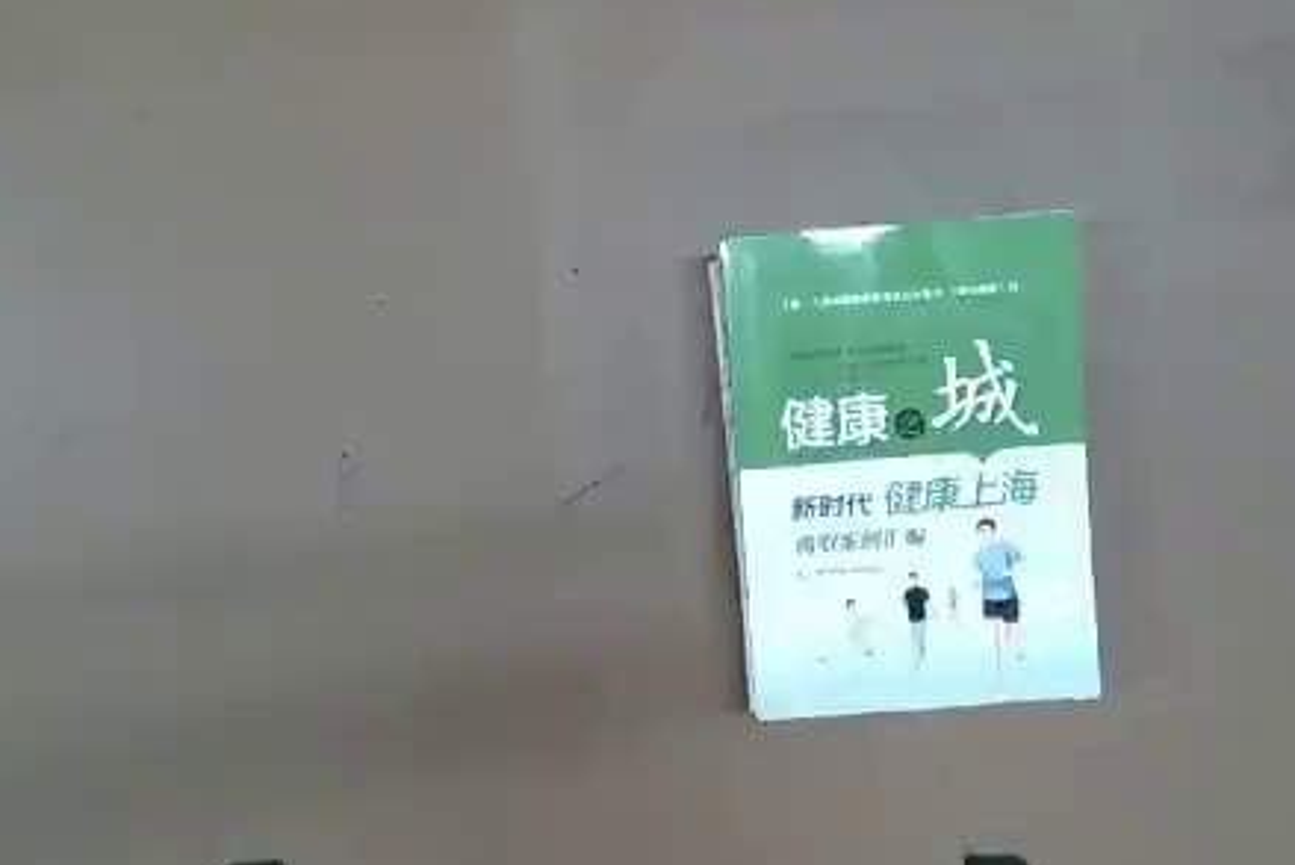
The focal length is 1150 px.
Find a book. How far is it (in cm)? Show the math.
Position in the image: (895, 361)
Endpoints: (892, 226), (925, 706)
Size in the image = sqrt((925 - 892)^2 + (706 - 226)^2) = 481 px
True size: about 23.8 cm
Distance from the camera = focal length * true size / size in the image = 1150 * 23.8 / 481 = 56.9 cm
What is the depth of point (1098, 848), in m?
0.62
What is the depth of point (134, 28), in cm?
58.5
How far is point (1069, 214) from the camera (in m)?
0.55
